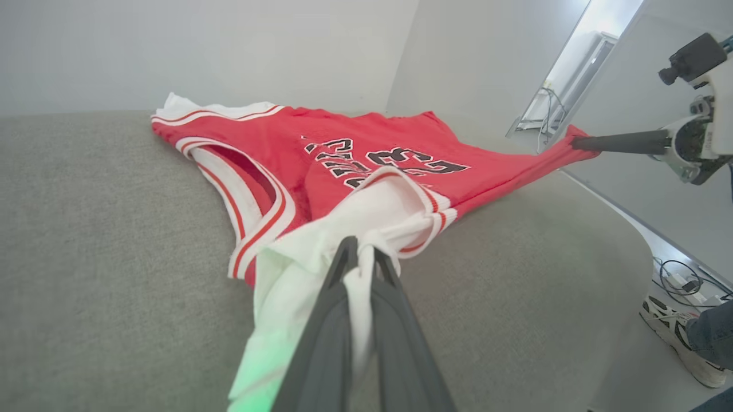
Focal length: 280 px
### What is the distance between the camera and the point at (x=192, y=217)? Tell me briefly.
Roughly 8.3 in from the viewpoint.

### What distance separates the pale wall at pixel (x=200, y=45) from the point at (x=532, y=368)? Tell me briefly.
They're about 25.2 in apart.

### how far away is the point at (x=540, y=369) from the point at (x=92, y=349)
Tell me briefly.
I'd say 11.4 in.

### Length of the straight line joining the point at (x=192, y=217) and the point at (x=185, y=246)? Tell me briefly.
roughly 1.1 in

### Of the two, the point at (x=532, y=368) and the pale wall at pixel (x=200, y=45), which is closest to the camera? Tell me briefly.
It's the point at (x=532, y=368).

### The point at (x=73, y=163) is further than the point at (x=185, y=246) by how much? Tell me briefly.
The point at (x=73, y=163) sits 1.3 in further back.

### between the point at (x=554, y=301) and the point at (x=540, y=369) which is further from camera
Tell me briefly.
The point at (x=554, y=301) is more distant.

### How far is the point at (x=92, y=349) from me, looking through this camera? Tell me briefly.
5.4 in, roughly.

